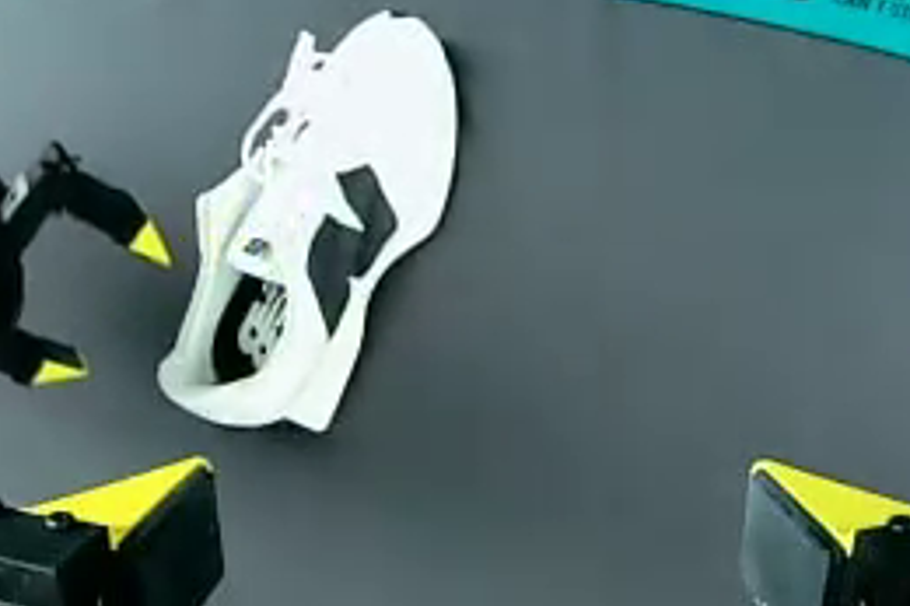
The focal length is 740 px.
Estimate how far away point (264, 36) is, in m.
0.569
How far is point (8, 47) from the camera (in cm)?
68.0
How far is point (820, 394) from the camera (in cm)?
39.8
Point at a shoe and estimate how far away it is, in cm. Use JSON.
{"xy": [341, 187], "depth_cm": 44.8}
